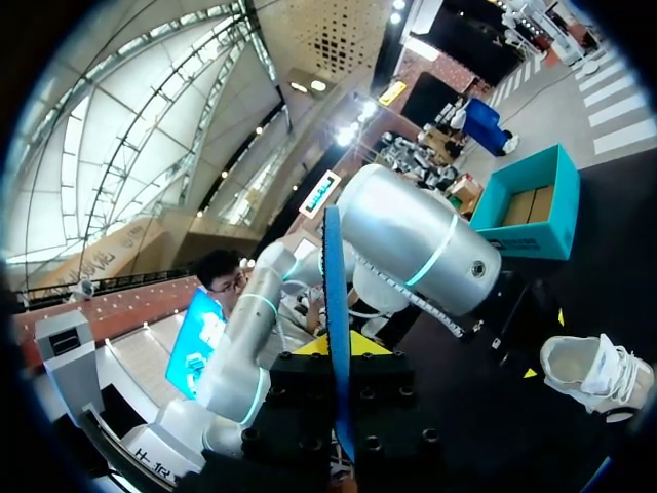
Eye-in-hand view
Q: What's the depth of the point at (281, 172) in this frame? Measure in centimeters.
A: About 635.0 cm from the camera.
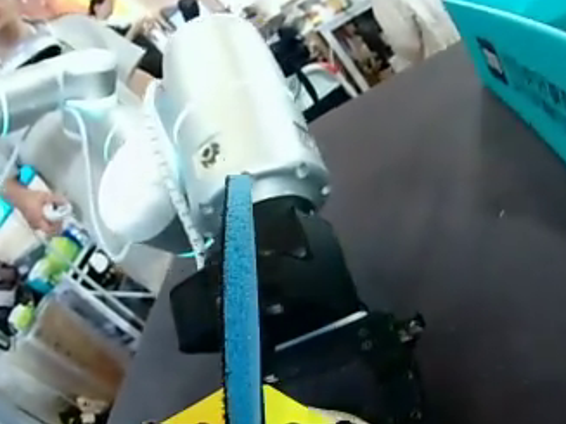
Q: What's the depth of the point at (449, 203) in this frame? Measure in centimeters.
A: About 35.1 cm from the camera.
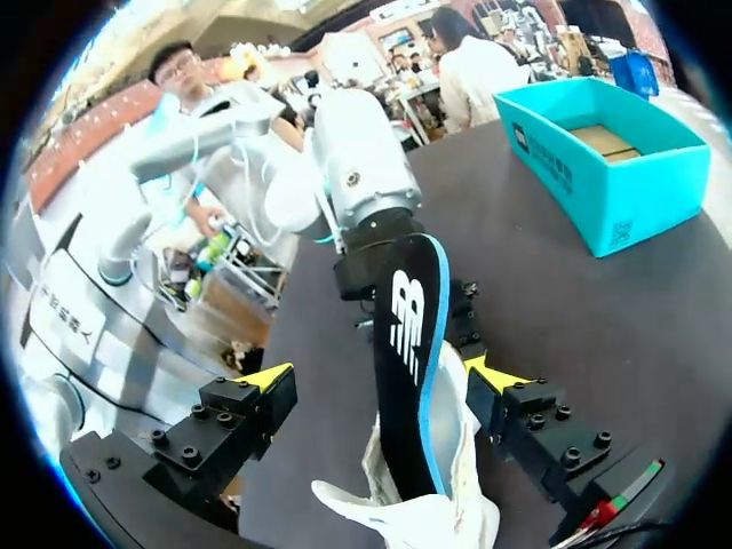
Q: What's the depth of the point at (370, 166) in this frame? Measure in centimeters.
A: About 22.0 cm from the camera.
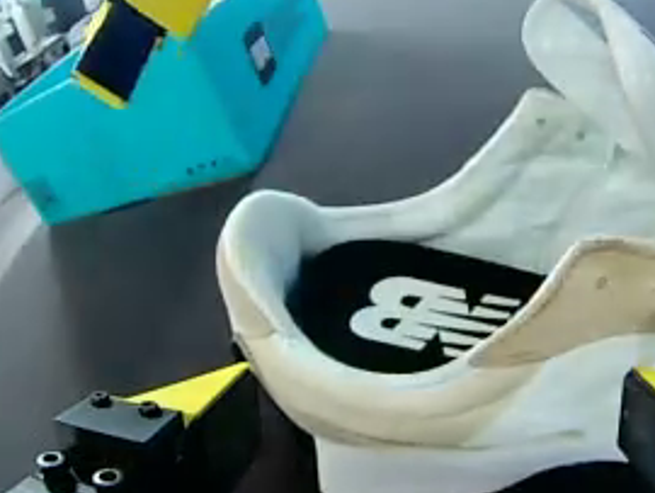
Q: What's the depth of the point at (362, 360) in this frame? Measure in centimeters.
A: About 15.7 cm from the camera.
